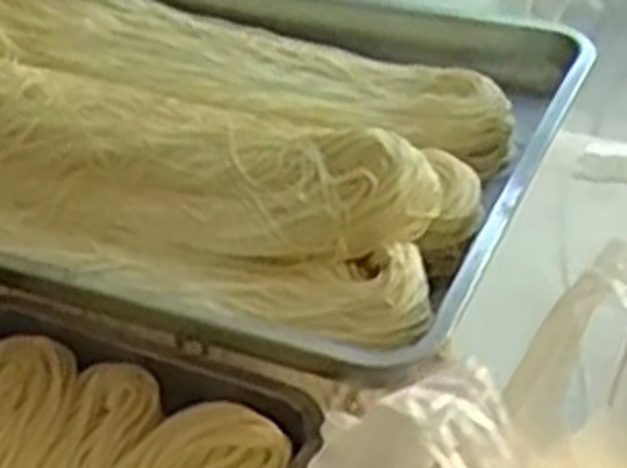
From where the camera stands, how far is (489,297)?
167.3 cm

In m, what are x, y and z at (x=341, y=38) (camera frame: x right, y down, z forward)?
(0.021, -0.152, 0.961)

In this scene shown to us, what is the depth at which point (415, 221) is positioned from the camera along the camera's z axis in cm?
74.1

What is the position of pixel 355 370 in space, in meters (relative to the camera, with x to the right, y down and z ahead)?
(0.024, 0.076, 0.688)

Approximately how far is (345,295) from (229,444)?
0.360ft

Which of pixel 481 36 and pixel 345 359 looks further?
pixel 481 36

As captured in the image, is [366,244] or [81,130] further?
[81,130]

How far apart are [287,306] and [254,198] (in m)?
0.08

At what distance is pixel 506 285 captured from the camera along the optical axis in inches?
66.69

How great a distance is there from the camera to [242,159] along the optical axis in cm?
77.8

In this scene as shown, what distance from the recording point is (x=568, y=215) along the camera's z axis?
242.6 centimetres

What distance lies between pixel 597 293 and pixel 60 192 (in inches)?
19.34

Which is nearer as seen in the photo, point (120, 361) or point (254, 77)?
point (120, 361)

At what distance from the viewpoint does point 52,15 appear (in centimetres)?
98.0

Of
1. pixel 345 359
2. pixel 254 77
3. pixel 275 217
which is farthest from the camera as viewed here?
pixel 254 77

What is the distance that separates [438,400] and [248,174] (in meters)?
0.44

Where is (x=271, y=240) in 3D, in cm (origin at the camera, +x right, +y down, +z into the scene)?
(-2.6, 0.4, 74.6)

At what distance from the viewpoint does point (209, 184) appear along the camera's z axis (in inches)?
30.33

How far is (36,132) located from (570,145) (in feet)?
5.58

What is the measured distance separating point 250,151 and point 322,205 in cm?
7.0

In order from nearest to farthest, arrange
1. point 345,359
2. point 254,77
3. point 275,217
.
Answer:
point 345,359, point 275,217, point 254,77

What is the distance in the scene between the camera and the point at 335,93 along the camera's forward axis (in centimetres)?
88.5

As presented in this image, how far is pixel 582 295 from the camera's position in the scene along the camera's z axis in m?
0.39
